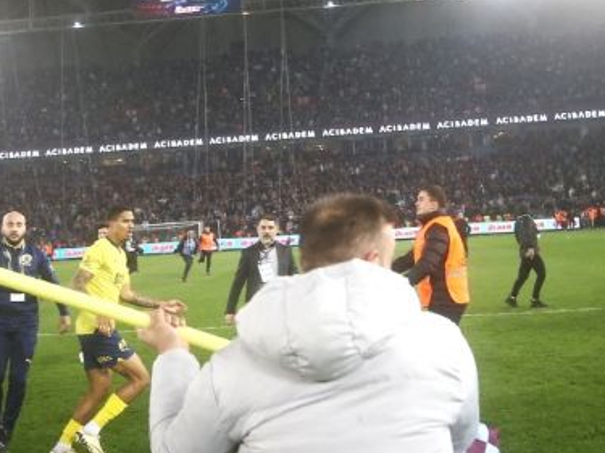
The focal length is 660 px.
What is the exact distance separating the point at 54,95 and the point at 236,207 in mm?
15733

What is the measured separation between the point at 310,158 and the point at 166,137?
10.1 metres

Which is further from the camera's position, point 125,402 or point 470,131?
point 470,131

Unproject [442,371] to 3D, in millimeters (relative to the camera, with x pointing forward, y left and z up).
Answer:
(1641, -346, -358)

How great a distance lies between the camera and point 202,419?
162 cm

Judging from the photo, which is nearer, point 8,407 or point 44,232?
point 8,407

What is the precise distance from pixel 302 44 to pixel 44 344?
40299 mm

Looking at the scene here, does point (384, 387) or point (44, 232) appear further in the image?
point (44, 232)

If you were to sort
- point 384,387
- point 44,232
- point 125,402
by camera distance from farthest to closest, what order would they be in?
point 44,232 > point 125,402 > point 384,387

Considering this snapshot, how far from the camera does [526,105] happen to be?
4377 cm

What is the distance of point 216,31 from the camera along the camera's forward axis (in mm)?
46677

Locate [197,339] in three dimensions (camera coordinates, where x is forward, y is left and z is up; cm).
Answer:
(224, 36, -38)

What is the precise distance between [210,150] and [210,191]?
439 cm

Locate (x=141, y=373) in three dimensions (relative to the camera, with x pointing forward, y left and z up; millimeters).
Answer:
(6233, 1529, -1386)

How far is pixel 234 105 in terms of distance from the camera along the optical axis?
45.6m

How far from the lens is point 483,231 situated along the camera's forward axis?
35.3m

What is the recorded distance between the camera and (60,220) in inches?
1666

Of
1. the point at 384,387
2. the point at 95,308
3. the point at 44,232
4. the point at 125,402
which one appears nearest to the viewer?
the point at 384,387

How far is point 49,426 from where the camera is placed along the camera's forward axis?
6.89 meters

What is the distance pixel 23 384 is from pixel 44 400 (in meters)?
1.88

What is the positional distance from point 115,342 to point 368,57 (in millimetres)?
43279

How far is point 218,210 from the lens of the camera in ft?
137

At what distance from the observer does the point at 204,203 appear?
140 ft
